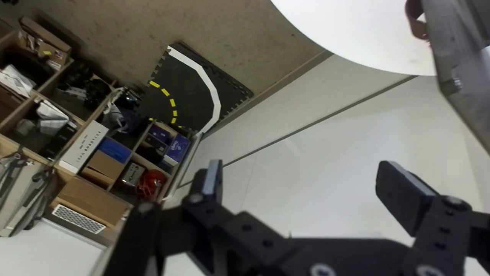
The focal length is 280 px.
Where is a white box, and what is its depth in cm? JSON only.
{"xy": [84, 147], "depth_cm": 204.9}
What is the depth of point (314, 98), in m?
1.469
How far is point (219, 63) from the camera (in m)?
1.909
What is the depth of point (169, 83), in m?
2.130
